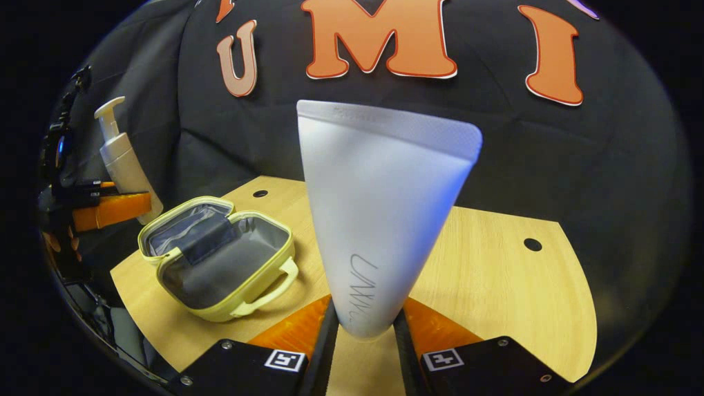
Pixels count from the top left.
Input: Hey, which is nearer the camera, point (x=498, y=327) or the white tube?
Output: The white tube
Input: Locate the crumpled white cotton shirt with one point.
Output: Not in this picture
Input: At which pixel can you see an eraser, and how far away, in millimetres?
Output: No eraser visible
